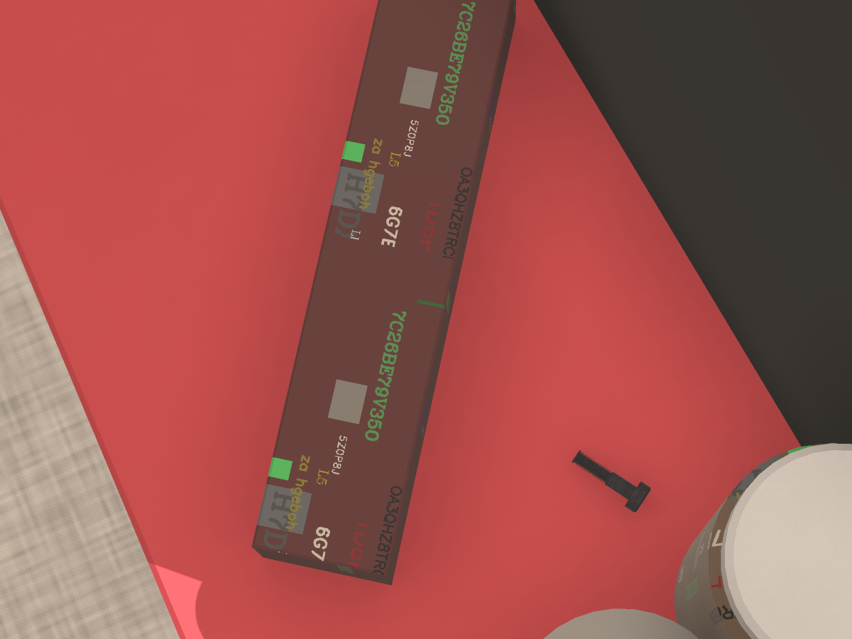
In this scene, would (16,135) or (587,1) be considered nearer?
(587,1)

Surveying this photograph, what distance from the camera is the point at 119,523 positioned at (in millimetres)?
1338

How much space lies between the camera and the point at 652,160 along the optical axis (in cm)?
71.6

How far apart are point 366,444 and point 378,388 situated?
1.8cm

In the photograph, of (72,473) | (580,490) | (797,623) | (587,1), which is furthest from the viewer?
(72,473)

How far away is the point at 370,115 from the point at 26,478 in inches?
26.78

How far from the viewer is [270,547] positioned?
0.694 m

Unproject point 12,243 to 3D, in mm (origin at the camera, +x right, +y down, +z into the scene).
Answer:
(-246, -45, 1373)

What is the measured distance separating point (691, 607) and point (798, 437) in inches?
3.62

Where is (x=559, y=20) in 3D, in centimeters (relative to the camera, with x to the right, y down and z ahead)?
(4.3, -9.6, 73.9)

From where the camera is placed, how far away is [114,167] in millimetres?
756

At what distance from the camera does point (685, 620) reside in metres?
0.683

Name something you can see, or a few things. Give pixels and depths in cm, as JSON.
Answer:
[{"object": "bolt", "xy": [615, 482], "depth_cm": 72.3}]

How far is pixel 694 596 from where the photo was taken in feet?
2.113

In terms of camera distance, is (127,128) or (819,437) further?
(127,128)

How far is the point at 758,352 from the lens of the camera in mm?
716

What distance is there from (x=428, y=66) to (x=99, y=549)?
0.676 metres

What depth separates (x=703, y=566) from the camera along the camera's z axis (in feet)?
1.998
